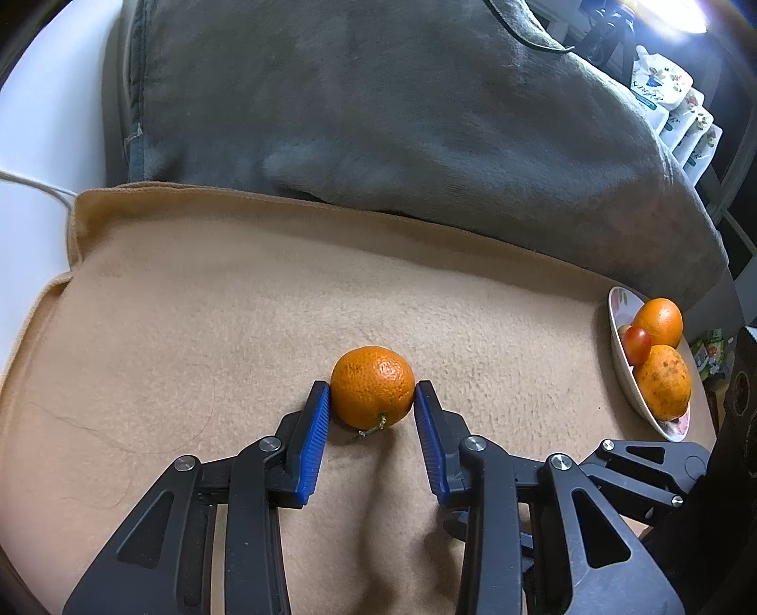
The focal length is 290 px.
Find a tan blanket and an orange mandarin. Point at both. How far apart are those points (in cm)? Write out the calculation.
Tan blanket: at (213, 308), depth ≈ 13.9 cm
Orange mandarin: at (373, 387), depth ≈ 10.8 cm
Difference across the image ≈ 9.0 cm
Depth difference = 13.9 - 10.8 = 3.1 cm
Straight-line distance = √(difference across the image² + depth difference²) = √(9.0² + 3.1²) = 9.5 cm
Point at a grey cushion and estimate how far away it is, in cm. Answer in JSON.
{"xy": [402, 104], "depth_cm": 13.3}
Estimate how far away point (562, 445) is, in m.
0.14
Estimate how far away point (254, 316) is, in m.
0.14
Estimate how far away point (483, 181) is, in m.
0.16
